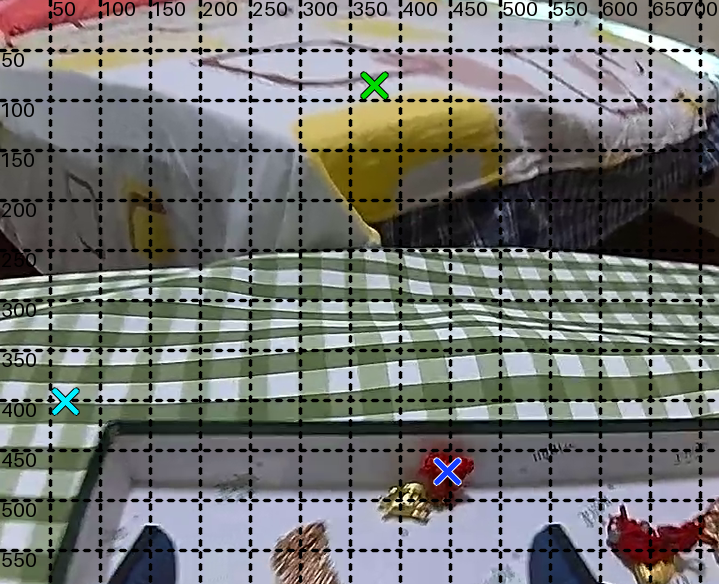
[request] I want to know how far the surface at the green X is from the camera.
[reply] Close to 52.1 cm.
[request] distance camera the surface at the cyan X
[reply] Depth: 25.9 cm.
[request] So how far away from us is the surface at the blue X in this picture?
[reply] 20.8 cm or so.
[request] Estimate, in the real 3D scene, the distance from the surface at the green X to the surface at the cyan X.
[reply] Approximately 39.4 cm.
